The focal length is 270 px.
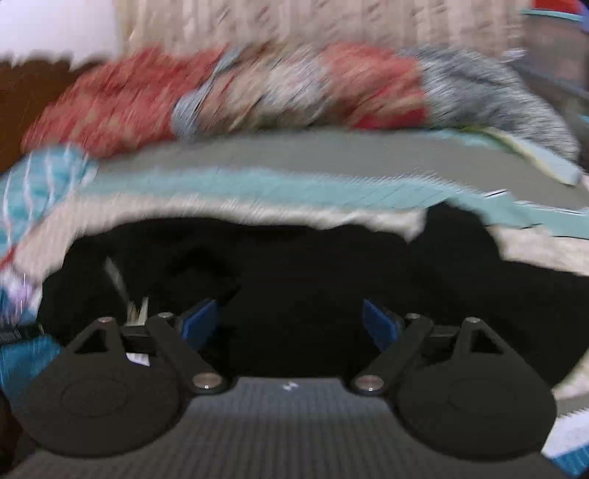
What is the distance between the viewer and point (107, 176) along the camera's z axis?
522mm

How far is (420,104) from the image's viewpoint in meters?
0.52

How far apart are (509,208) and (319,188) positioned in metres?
0.28

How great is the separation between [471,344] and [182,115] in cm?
73.7

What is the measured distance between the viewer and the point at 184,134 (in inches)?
24.73

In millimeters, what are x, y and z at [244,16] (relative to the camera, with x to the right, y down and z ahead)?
(-237, -1006, 913)

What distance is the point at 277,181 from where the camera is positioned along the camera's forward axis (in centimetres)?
39.8

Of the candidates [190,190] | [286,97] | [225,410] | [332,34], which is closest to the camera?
[225,410]

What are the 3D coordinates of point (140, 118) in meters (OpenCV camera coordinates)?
(-0.442, -0.342, 0.627)

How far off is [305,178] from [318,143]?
5.73 inches

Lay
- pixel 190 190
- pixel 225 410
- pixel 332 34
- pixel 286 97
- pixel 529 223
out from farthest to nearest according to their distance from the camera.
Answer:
pixel 332 34, pixel 286 97, pixel 190 190, pixel 529 223, pixel 225 410

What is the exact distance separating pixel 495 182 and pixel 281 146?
0.39 meters

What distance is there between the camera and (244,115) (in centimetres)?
59.5

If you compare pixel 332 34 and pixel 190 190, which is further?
pixel 332 34

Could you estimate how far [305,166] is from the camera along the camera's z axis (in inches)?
16.89

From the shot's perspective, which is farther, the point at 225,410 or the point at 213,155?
the point at 213,155

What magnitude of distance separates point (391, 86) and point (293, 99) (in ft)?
0.74

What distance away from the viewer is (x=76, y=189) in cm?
49.5

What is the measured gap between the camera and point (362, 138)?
510 mm

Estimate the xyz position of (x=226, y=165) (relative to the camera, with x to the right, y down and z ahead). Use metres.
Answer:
(-0.123, -0.128, 0.457)

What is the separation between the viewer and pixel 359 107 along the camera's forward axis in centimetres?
55.2

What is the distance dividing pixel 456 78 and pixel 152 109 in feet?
2.66
